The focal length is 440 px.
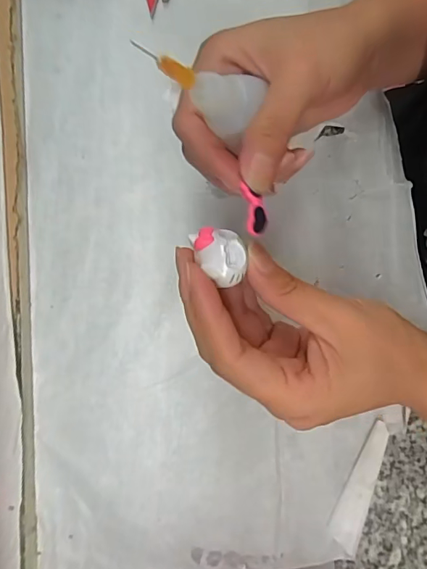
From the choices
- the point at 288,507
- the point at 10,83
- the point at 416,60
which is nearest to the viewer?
the point at 416,60

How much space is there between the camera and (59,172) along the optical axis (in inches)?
11.64

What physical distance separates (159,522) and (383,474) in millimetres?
129

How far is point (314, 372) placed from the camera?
17.9cm

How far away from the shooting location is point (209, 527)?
26.2 cm

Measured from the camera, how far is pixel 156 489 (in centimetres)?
26.9

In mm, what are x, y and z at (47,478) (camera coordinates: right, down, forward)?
(-94, 109, 282)

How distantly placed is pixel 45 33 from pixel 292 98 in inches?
9.00

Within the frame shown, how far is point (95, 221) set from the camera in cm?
28.8

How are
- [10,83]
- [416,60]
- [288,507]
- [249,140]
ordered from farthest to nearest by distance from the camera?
[10,83]
[288,507]
[416,60]
[249,140]

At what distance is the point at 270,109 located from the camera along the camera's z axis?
17.0cm

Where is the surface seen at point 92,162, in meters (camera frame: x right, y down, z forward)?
(-0.078, -0.082, 0.292)

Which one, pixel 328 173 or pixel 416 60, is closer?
pixel 416 60

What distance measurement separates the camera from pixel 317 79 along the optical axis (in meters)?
0.168

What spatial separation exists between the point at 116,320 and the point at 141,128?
0.413ft

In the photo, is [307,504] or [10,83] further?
[10,83]

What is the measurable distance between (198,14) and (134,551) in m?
0.336

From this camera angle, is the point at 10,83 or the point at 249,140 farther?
the point at 10,83

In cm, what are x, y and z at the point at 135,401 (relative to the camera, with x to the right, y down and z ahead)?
(-4.4, 6.7, 27.8)

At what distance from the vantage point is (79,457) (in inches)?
11.05

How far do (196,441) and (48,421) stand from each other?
88mm

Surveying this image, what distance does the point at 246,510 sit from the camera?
258 mm

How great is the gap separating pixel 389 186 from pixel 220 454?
0.192 m
